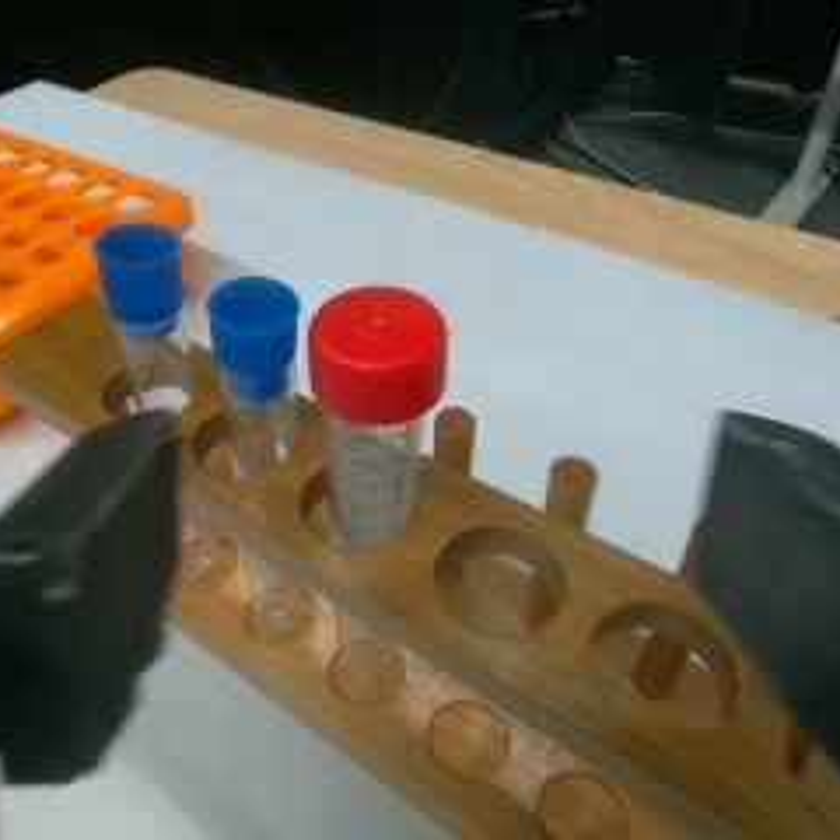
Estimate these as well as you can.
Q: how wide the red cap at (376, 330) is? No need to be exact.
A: Maybe 19 millimetres.
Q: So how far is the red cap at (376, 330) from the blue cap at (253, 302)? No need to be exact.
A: Straight line: 34 millimetres.
